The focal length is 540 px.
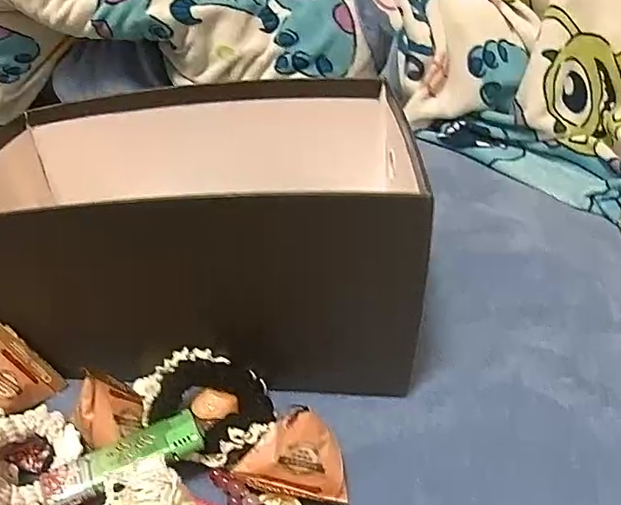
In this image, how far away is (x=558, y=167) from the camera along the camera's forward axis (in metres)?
0.539

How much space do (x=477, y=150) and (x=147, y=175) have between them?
0.340 metres

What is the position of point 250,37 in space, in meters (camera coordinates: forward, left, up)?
(0.579, 0.053, 0.248)

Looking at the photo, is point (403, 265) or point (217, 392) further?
point (217, 392)

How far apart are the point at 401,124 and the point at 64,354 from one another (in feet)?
0.832

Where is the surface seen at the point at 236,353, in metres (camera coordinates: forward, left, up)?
(0.276, 0.039, -0.053)

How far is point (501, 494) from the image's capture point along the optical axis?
23.4 cm

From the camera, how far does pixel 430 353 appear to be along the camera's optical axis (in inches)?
12.49

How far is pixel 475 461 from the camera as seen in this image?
251 millimetres

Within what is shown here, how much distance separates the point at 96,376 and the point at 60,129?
26.7 centimetres

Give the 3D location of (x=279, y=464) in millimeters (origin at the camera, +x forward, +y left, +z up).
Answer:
(225, 12, -94)

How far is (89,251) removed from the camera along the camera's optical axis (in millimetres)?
242

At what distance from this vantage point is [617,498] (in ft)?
0.748

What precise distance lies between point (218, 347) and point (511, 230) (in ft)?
0.950

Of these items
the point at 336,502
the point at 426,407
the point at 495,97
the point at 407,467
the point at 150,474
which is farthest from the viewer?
the point at 495,97

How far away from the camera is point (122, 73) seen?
2.108ft

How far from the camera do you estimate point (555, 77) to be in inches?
20.84

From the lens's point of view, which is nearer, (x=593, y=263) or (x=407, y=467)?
(x=407, y=467)

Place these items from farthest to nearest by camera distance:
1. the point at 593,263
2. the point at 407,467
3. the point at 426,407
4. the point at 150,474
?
the point at 593,263 > the point at 426,407 > the point at 407,467 > the point at 150,474

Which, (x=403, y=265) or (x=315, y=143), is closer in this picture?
(x=403, y=265)

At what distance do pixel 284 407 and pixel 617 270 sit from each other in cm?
30.7

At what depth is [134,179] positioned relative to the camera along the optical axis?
1.448 feet

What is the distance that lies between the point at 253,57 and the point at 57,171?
0.260 metres
